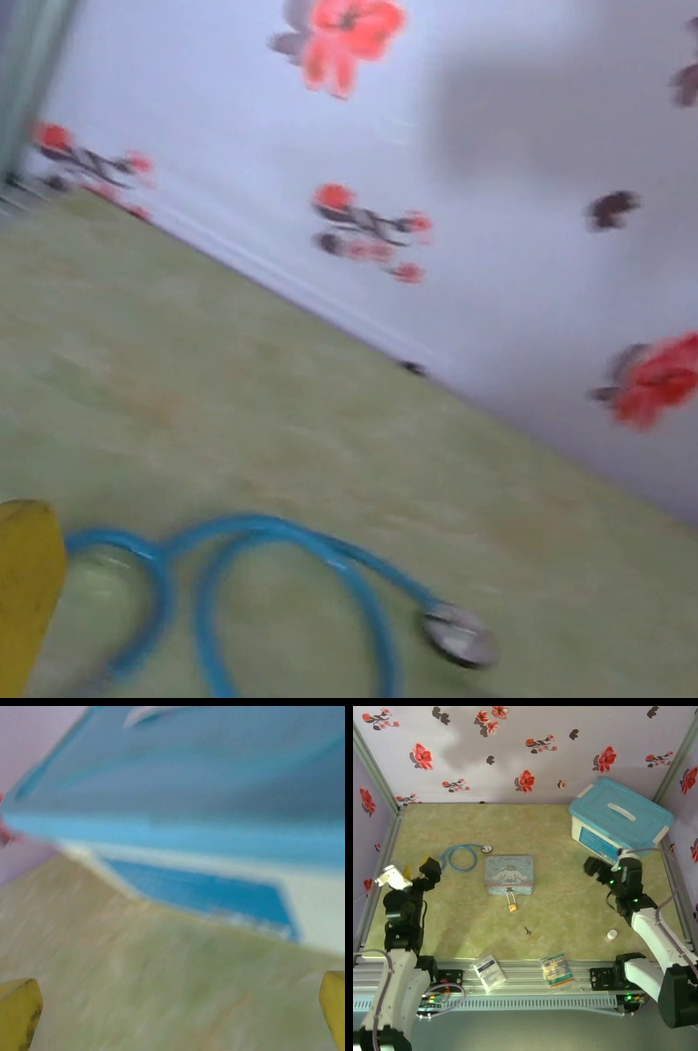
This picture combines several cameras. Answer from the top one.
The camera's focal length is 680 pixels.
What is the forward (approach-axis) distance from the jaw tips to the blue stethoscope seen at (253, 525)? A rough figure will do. approximately 0.19 meters
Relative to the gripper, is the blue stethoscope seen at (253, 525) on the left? yep
